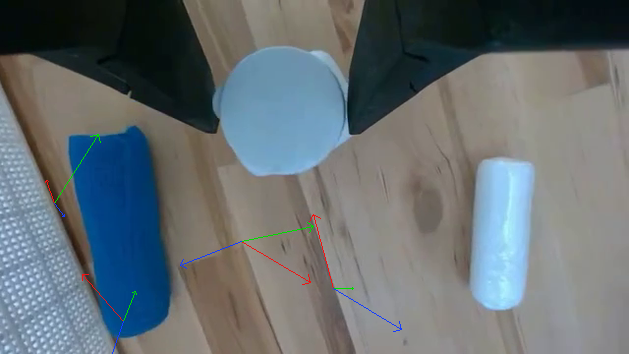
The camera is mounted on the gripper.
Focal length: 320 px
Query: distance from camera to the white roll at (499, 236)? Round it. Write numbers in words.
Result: sixteen centimetres
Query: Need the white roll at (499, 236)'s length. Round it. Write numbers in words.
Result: eight centimetres
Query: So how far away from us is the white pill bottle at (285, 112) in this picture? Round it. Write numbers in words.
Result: nine centimetres
